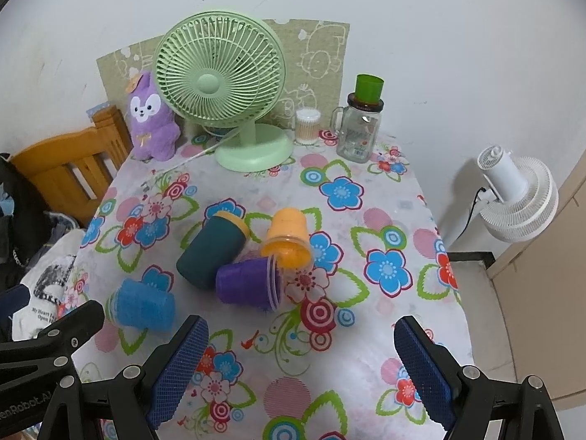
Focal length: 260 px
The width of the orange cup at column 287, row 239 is 0.060 meters.
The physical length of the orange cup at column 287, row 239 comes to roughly 0.084 meters.
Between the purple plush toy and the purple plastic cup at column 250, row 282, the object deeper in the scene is the purple plush toy.
